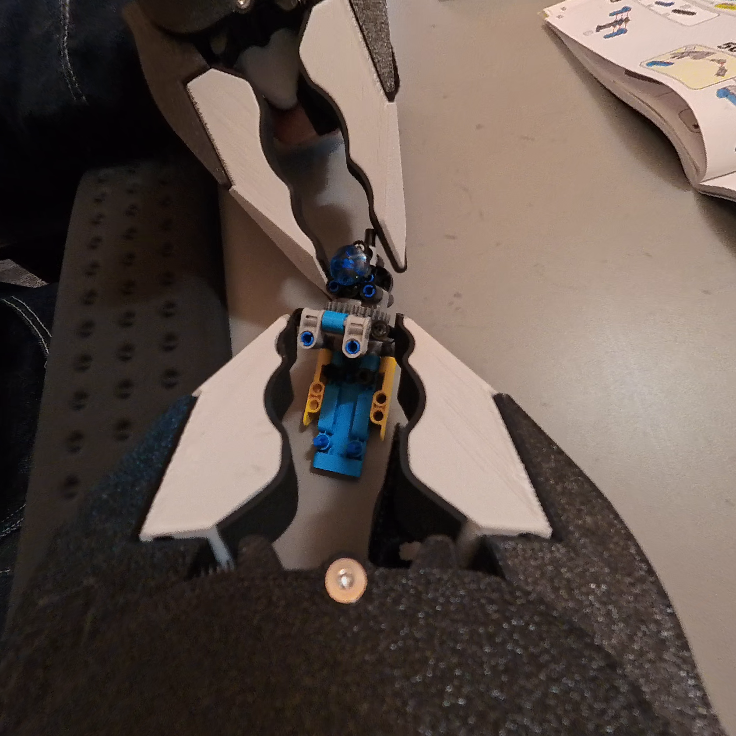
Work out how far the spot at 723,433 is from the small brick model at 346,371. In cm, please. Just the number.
15.4

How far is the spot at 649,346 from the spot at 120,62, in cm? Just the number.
32.6

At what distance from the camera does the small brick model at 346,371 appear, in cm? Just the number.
16.6

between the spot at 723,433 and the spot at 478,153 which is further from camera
spot at 478,153

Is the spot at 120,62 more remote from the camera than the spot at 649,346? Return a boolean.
true

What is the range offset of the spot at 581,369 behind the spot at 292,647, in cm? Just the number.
12.0

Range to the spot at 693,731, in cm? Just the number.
4.5

